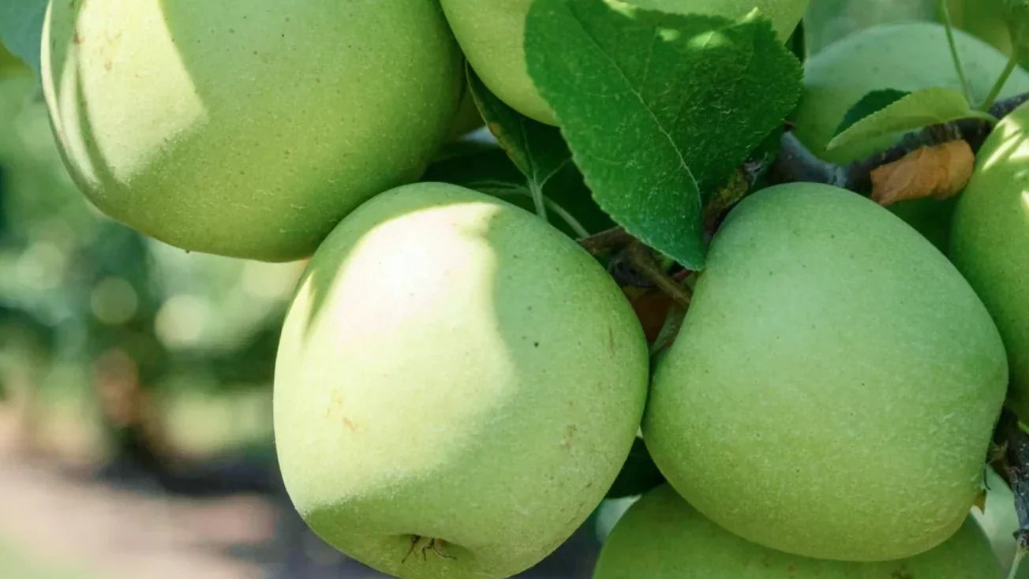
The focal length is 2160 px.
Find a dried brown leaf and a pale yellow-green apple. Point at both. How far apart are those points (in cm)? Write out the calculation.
Dried brown leaf: at (924, 173), depth ≈ 38.7 cm
Pale yellow-green apple: at (241, 61), depth ≈ 35.9 cm
Offset in the image plane ≈ 12.3 cm
Depth offset = 38.7 - 35.9 = 2.8 cm
Straight-line distance = √(offset in the image plane² + depth offset²) = √(12.3² + 2.8²) = 12.6 cm
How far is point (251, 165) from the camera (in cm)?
36.3
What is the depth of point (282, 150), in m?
0.36
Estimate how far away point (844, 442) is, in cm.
34.6
